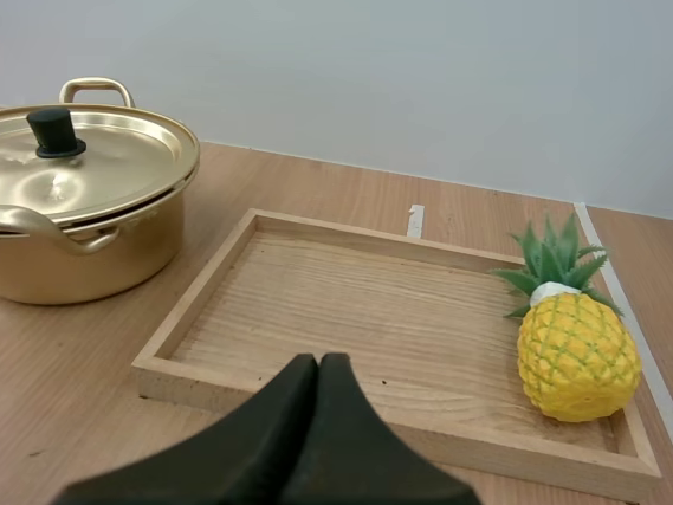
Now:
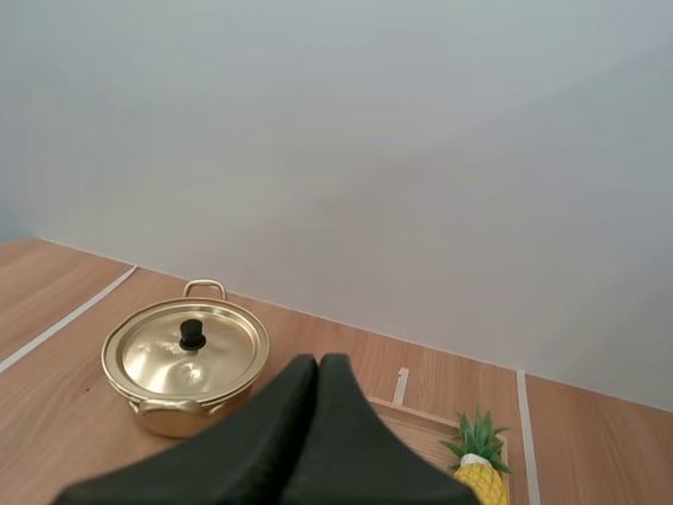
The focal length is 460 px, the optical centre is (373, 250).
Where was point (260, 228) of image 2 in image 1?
[183, 14]
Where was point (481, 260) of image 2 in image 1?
[526, 20]
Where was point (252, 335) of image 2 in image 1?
[170, 143]
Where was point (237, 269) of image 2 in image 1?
[162, 92]
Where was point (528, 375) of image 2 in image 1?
[590, 207]
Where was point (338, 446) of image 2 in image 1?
on the gripper
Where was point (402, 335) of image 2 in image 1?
[409, 167]
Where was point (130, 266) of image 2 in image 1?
hidden
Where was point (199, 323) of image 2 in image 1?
[64, 111]
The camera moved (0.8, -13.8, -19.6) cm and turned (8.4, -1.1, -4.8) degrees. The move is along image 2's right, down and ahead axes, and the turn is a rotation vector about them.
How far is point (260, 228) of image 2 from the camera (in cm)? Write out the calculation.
Match in image 1: (183, 14)
Lens distortion: small
With the camera's turn undone = (183, 14) rotated by (-8.4, 1.1, 4.8) degrees = (221, 82)
Disparity in y = 82 − 228 = -146 px
Pixels from centre = 82 − 250 = -168 px
Depth = (focal length × move down − pixels from centre × move ahead) / disparity = (460 × (-13.8) − (-168) × (-19.6)) / (-146) = (-6348 − 3292.8) / (-146) = -9640.8 / (-146) = 66.0 cm
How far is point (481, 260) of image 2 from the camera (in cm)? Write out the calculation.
Match in image 1: (526, 20)
Lens distortion: small
With the camera's turn undone = (526, 20) rotated by (-8.4, 1.1, 4.8) degrees = (542, 111)
Disparity in y = 111 − 260 = -149 px
Pixels from centre = 111 − 250 = -139 px
Depth = (focal length × move down − pixels from centre × move ahead) / disparity = (460 × (-13.8) − (-139) × (-19.6)) / (-149) = (-6348 − 2724.4) / (-149) = -9072.4 / (-149) = 60.9 cm
